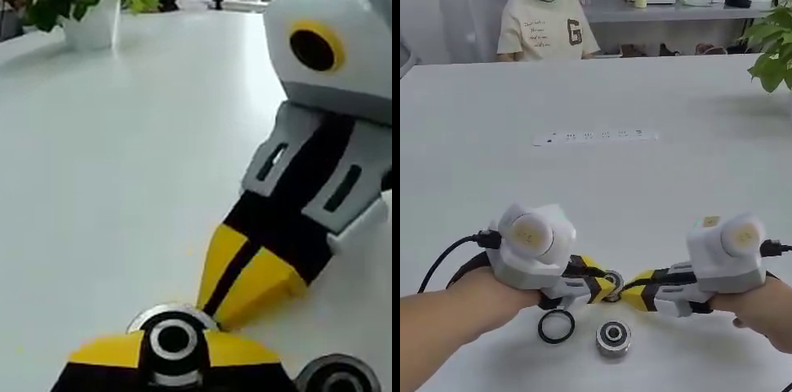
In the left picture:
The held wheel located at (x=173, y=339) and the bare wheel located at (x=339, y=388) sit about 0.074 m from each other.
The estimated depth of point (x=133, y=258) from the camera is 0.188 m.
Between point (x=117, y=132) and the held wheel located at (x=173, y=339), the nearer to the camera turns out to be the held wheel located at (x=173, y=339).
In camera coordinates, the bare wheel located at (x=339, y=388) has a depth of 0.106 m.
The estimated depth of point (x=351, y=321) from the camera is 0.152 m.
